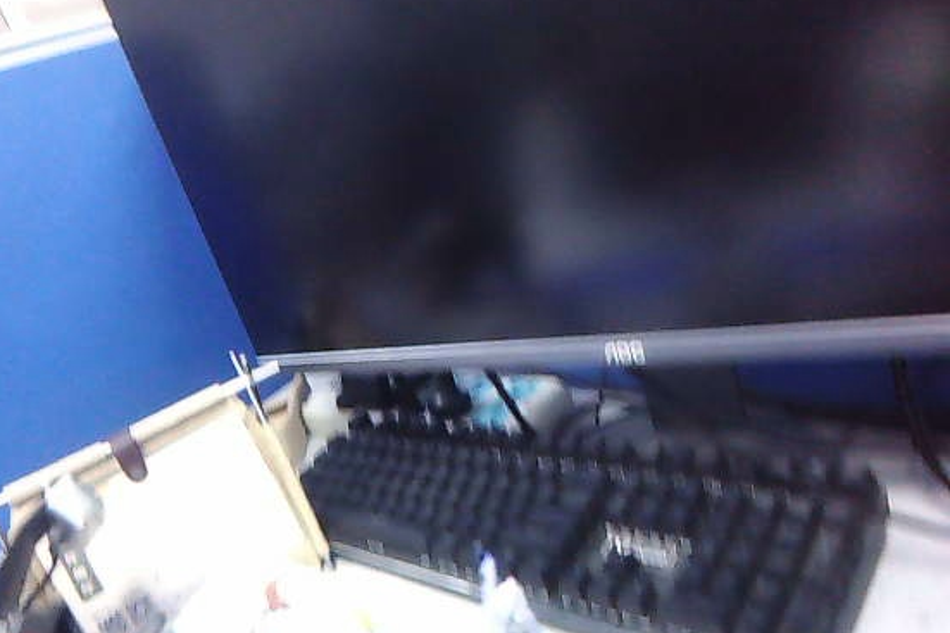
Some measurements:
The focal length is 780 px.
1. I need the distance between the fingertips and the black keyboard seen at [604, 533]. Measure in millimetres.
407 millimetres.
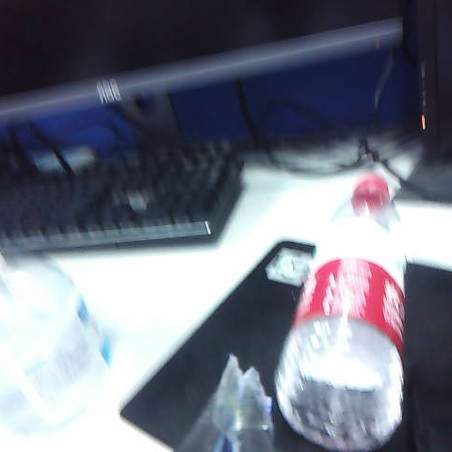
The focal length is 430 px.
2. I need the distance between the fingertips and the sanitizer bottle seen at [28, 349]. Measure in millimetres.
213 millimetres.
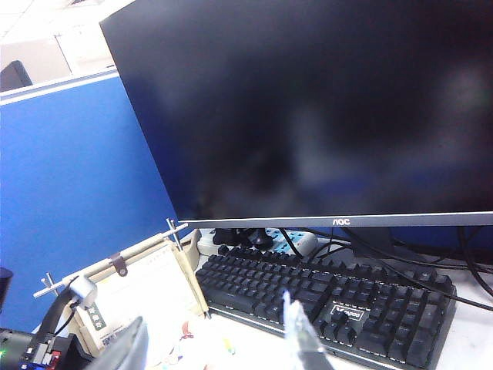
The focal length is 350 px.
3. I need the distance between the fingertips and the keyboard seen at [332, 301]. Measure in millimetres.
418 millimetres.
